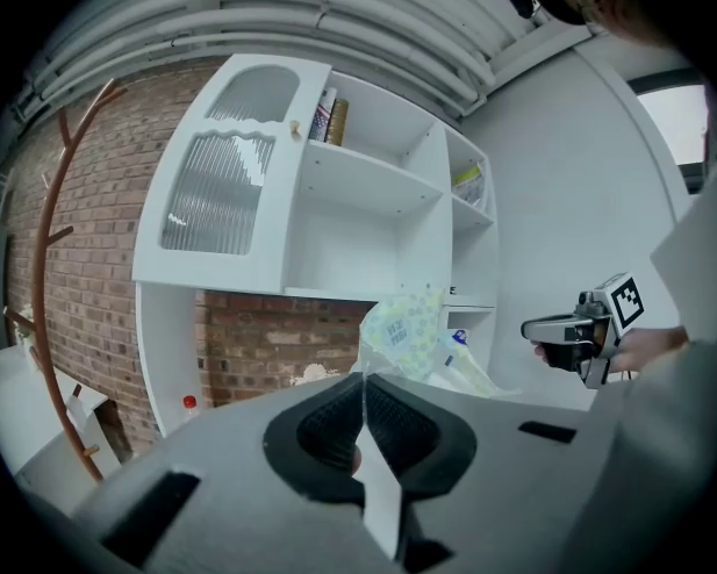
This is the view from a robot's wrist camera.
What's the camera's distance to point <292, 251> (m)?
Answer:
roughly 0.525 m
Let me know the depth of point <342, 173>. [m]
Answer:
roughly 0.410 m
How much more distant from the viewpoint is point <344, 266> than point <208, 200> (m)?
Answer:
roughly 0.351 m
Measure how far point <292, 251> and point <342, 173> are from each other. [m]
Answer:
roughly 0.272 m
